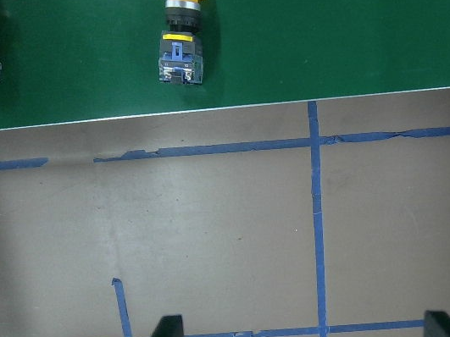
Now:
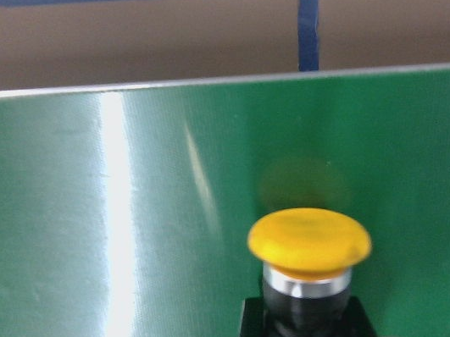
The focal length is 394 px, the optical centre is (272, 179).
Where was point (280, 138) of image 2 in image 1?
out of view
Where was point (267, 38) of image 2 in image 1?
out of view
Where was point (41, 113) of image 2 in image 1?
out of view
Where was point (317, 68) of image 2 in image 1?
out of view
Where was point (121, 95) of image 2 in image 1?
out of view
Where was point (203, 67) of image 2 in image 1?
out of view
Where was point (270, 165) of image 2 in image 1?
out of view
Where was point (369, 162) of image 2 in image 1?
out of view
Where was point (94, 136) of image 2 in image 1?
out of view
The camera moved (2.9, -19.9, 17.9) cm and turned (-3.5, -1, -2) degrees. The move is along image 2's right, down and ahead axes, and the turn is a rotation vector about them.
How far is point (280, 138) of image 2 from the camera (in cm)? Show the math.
In image 1: out of view, so can't triangulate
Depth ≈ 13.9 cm
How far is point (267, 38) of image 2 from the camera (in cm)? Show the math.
In image 1: out of view, so can't triangulate
Depth ≈ 19.4 cm
